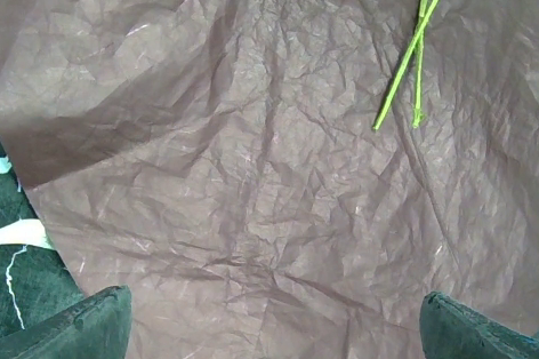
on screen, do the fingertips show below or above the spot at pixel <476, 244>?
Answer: The fingertips appear below the spot at pixel <476, 244> in the image.
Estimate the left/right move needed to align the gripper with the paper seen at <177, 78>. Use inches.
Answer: 2.5 in to the left to line up with the paper seen at <177, 78>.
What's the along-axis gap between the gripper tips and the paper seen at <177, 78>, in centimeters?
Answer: Around 19.7 cm to go.
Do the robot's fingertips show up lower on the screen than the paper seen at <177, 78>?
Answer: Yes.
